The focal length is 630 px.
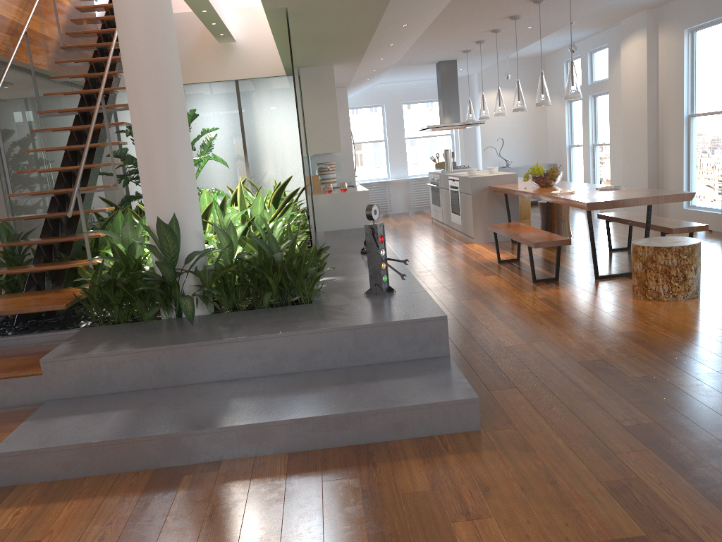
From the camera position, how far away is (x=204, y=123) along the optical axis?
7.81 m

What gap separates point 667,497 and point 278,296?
2405 millimetres

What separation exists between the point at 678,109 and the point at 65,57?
703 cm

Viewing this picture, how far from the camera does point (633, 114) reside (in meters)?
8.52

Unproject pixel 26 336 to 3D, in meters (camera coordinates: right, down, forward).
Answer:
(-1.98, 0.39, 3.70)

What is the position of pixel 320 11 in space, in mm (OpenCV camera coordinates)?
(-291, -1861, 4492)

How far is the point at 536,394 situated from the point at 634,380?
0.52 m

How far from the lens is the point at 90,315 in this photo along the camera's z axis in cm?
384

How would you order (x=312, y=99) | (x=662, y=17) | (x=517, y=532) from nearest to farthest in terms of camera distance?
(x=517, y=532), (x=312, y=99), (x=662, y=17)

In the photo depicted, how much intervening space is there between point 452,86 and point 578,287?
5.45 metres

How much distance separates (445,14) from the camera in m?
6.24

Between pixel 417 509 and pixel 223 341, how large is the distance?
144 cm

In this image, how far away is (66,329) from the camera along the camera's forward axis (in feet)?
12.7

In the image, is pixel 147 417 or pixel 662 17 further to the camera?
pixel 662 17

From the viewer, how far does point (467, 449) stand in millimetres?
2592

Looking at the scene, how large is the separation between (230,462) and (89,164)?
3.38 m

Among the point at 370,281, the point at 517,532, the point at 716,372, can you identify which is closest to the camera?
the point at 517,532

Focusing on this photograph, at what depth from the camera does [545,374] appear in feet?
10.9

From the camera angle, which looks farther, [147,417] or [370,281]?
[370,281]

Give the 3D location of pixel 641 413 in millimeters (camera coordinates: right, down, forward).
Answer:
(1243, 633, 2773)

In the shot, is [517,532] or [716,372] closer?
[517,532]

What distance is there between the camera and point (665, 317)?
412cm

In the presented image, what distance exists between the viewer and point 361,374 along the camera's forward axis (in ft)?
10.3
